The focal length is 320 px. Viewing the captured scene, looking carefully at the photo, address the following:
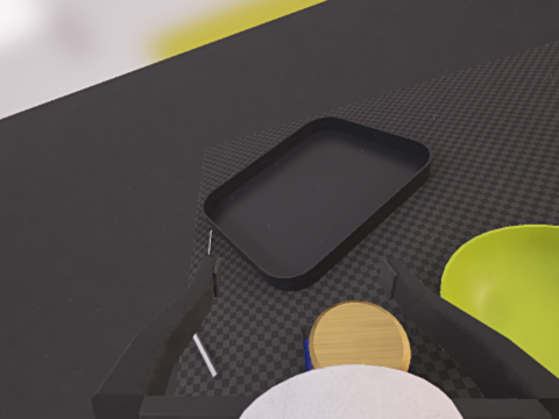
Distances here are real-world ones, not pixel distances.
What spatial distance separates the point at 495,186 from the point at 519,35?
2380 mm

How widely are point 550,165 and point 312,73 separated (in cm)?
238.6

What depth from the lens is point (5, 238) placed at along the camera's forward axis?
6.760 ft

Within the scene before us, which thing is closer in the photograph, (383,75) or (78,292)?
(78,292)

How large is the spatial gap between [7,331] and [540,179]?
2.053 meters

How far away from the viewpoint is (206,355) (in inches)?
14.04

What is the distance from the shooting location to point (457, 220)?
41.2 cm

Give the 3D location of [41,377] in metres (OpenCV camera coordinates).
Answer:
(-0.979, 0.690, 1.232)

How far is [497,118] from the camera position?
1.727ft

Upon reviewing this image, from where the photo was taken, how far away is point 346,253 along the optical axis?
0.413 metres

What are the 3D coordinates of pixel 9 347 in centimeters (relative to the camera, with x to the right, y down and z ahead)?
(-125.2, 64.0, 138.1)

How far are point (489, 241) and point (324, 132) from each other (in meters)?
0.357

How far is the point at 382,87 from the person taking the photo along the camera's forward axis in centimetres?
213.7

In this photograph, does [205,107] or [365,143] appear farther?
[205,107]

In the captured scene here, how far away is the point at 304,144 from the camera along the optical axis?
1.993 feet

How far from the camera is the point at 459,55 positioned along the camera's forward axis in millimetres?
2169
